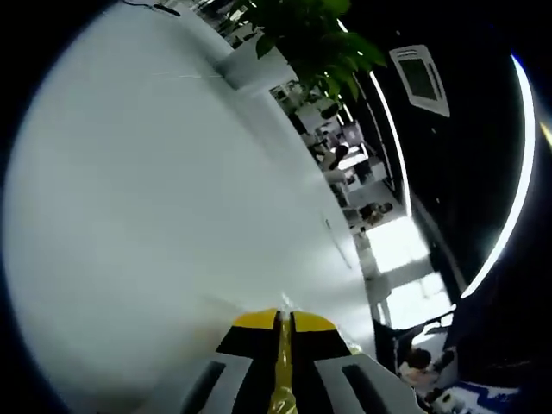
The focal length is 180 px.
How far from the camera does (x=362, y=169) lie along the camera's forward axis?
11.105 feet

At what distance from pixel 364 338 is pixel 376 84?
405.3cm

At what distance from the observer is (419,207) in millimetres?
3828

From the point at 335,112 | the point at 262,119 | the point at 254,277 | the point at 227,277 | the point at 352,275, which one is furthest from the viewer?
the point at 335,112

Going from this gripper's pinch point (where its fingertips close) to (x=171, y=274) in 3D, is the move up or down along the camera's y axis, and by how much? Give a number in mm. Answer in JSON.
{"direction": "up", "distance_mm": 22}

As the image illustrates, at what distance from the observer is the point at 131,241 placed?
0.240 feet

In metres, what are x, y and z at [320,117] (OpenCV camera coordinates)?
(0.478, -1.482, 2.157)

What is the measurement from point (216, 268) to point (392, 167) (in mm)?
6220

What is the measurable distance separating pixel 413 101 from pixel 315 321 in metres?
3.001

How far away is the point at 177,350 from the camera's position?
7.0 centimetres

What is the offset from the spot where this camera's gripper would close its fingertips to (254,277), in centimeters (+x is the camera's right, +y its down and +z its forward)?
(-2.6, -0.4, 3.6)

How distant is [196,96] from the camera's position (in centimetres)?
17.1

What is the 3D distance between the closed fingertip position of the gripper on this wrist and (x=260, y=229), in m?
0.093

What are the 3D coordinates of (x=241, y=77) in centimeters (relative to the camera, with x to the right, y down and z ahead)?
(-9.1, -31.0, 27.9)

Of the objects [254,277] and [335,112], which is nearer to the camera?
[254,277]

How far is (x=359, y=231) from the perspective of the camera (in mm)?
4392

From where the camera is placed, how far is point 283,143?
0.470m

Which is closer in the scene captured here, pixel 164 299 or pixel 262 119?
pixel 164 299

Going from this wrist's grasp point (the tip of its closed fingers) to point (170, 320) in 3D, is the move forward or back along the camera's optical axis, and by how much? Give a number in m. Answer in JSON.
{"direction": "back", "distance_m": 0.048}

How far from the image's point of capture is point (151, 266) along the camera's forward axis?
8.0cm

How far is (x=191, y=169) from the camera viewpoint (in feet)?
0.443

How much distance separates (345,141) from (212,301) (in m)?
3.533

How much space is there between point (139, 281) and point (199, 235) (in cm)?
5.9

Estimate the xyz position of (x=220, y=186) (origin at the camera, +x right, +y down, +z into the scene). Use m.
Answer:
(-0.062, -0.038, 0.165)

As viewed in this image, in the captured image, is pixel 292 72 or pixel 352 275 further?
pixel 352 275

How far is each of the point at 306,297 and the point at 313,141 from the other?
10.021ft

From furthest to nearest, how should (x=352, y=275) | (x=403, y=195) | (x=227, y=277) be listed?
(x=403, y=195), (x=352, y=275), (x=227, y=277)
